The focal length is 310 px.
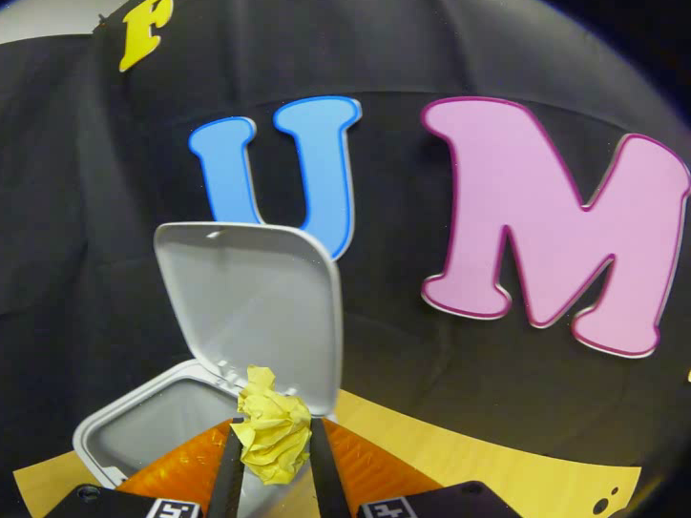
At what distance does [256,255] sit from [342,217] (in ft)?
0.779

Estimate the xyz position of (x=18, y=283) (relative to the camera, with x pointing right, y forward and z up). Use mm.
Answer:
(-823, 438, -32)

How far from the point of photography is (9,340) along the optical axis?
468 mm

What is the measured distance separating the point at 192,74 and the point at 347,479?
614 mm

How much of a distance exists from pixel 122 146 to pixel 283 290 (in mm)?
673

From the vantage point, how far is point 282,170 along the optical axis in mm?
438

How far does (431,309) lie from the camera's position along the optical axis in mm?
414

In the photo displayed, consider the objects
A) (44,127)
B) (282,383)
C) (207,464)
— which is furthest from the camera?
(44,127)

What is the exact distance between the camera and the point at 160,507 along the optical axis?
42mm

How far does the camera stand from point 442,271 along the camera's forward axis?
0.387 meters

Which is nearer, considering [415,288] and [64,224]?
[415,288]

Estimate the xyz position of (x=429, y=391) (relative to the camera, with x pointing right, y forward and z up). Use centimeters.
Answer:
(16.0, 47.7, -25.2)

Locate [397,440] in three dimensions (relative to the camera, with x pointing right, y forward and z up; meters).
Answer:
(0.121, 0.474, -0.372)

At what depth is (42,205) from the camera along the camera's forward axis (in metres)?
0.410

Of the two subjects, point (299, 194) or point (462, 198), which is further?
point (299, 194)

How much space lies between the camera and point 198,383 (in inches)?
11.48

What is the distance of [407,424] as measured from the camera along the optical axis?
516mm

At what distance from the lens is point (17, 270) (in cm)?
42.7

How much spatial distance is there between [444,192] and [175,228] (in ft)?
0.974

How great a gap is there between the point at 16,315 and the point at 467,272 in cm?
107.9

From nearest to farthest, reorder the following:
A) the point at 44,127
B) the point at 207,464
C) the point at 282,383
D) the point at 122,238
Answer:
the point at 207,464 → the point at 282,383 → the point at 44,127 → the point at 122,238

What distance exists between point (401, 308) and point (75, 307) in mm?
779

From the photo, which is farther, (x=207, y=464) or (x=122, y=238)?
(x=122, y=238)
